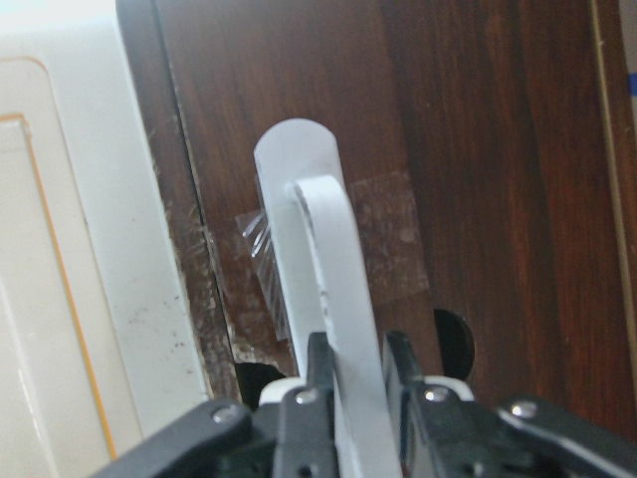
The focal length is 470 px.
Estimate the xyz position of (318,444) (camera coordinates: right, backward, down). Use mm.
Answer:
(-2, -84, 37)

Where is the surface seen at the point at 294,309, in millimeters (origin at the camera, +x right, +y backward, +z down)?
(-12, -166, 26)

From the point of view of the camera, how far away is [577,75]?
0.650 ft

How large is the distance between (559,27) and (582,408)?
0.554 feet

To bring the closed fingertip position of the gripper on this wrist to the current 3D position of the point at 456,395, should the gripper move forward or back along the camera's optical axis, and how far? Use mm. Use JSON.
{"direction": "back", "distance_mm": 50}

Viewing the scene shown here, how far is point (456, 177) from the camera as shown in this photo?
191 mm

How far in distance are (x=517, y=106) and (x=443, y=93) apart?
33mm

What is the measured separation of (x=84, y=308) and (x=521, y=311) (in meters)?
0.176

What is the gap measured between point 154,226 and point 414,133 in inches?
4.19

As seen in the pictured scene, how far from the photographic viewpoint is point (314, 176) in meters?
0.166

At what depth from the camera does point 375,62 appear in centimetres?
18.1

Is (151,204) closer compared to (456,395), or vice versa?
(456,395)

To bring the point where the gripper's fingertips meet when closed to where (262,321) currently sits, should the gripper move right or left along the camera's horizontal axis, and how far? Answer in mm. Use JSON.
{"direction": "left", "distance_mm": 36}

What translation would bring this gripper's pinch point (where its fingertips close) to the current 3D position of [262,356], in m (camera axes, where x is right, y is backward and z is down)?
(-0.036, -0.021, 0.007)

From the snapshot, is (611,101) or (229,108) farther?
(611,101)

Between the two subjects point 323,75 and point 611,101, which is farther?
point 611,101

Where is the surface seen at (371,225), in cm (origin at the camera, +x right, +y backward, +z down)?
(1.8, -18.6, -0.5)

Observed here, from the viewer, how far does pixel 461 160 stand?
0.191 metres

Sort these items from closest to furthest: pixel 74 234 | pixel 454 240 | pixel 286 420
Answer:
pixel 286 420, pixel 74 234, pixel 454 240

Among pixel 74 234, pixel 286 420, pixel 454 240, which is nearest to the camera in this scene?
pixel 286 420

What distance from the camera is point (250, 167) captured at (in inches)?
6.85

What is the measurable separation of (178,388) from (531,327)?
0.493 ft

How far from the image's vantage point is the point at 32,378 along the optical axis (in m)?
0.170

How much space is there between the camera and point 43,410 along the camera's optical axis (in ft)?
0.561

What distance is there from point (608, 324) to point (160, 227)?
198mm

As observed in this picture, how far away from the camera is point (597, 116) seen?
0.201m

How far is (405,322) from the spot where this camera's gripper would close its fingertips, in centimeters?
3.9
